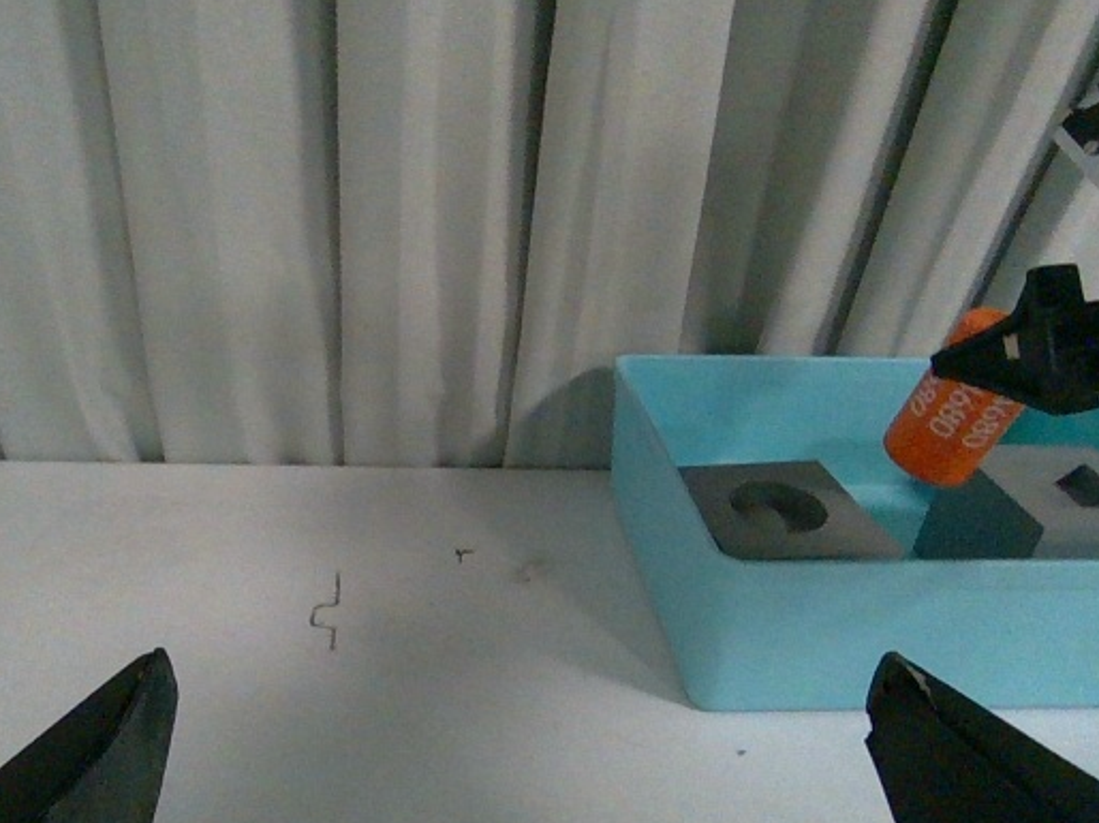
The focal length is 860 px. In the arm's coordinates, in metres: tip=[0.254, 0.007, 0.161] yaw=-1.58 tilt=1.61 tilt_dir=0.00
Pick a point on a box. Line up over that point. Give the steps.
Box: pixel (766, 635)
Where the gripper would land: below the image
Offset right in the image ≈ 0.161 m
Offset up in the image ≈ 0.246 m
Image right, in the arm's axes = (cos(yaw), sin(yaw)) = (cos(-1.58), sin(-1.58)) = (-0.009, -1.000)
Image up, in the arm's axes = (-sin(yaw), cos(yaw)) = (1.000, -0.009)
Move = offset right · image right + offset up · image up = 0.161 · (-0.009, -1.000) + 0.246 · (1.000, -0.009) = (0.245, -0.163) m
New position = tip + move = (0.254, 0.007) + (0.245, -0.163) = (0.499, -0.156) m
Length of the move = √(0.245² + (-0.163)²) = 0.294 m
Lined up before moving (within 0.02 m)? 0.294 ≥ 0.02, so no
